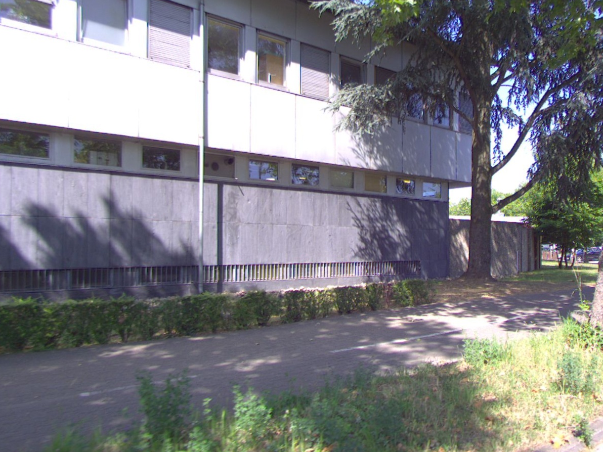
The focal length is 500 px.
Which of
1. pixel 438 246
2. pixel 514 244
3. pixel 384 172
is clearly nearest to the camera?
pixel 384 172

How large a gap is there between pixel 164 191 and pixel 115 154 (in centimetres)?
143

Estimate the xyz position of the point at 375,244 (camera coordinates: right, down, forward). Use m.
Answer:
(2.57, 0.62, 17.25)

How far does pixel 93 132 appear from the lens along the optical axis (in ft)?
39.5

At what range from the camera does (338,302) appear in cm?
987

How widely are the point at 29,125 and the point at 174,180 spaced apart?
11.1ft

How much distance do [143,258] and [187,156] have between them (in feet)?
9.23

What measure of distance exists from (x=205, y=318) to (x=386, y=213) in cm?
1041

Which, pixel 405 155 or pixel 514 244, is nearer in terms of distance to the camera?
pixel 405 155

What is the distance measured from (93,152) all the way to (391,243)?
9.95 metres

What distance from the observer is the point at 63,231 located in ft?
39.1

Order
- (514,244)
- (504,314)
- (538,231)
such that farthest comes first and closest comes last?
1. (538,231)
2. (514,244)
3. (504,314)

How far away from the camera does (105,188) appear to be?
1246 centimetres

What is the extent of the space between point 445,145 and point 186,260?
1067 centimetres

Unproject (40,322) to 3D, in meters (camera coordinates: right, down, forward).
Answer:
(-3.51, 1.26, 7.08)

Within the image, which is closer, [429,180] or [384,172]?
[384,172]

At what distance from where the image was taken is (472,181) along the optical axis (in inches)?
652

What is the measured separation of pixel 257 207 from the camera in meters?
14.7

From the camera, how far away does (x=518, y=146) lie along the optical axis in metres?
15.8

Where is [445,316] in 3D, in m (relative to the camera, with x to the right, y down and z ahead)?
(2.83, 1.70, 9.61)

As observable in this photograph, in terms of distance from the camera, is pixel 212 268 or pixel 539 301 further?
pixel 212 268

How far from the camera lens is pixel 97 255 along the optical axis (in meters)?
12.3

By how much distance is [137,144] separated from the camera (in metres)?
13.0
